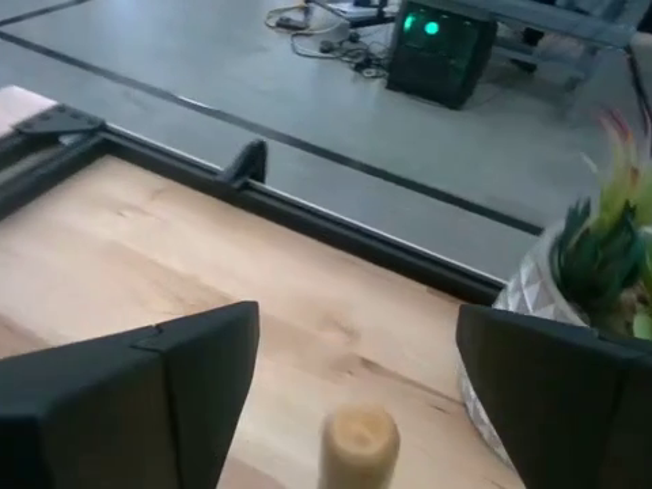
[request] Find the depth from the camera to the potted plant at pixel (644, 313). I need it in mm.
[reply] About 204 mm
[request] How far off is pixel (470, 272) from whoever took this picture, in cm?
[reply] About 38.8 cm
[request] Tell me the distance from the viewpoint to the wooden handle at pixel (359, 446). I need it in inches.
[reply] About 4.0 in
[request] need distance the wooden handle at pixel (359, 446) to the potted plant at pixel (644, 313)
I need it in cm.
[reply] About 17.3 cm
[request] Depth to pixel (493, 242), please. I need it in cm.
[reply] About 177.5 cm
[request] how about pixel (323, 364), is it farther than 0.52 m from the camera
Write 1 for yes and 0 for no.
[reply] 0
